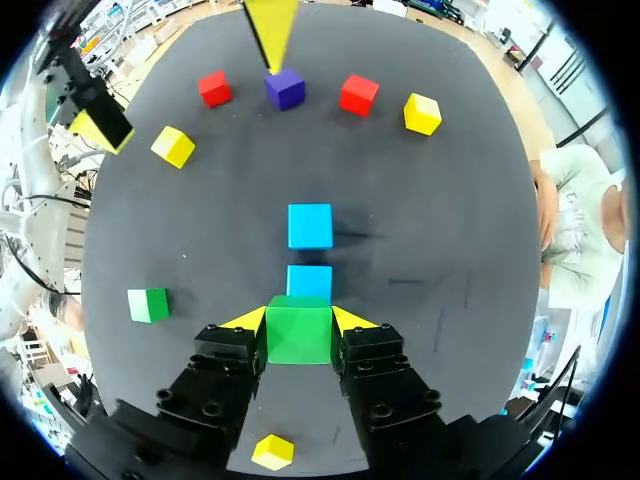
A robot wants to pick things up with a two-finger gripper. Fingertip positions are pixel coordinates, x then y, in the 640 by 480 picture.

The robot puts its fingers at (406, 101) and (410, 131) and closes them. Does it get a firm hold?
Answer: Yes

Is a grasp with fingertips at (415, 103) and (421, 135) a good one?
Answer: Yes

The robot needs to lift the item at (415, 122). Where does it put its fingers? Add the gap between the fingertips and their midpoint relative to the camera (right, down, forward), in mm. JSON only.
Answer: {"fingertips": [[393, 101], [442, 139]], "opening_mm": 66, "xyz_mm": [119, -121, 179]}

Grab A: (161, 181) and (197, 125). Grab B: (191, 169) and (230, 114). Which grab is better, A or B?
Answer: A

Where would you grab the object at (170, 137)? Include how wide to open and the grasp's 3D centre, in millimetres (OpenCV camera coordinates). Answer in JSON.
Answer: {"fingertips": [[158, 173], [196, 129]], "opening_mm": 61, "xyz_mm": [-138, -87, 182]}

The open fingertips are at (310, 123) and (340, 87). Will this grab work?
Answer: No

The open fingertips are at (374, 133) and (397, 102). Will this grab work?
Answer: No

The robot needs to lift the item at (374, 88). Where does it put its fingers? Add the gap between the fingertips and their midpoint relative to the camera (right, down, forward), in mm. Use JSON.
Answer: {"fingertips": [[335, 91], [382, 110]], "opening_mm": 53, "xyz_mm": [54, -138, 183]}

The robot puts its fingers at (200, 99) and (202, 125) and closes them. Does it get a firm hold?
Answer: No

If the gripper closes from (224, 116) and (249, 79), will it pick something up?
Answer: No

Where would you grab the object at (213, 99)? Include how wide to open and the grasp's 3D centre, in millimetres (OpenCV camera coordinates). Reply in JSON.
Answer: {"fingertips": [[198, 103], [238, 84]], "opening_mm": 53, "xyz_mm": [-103, -163, 192]}

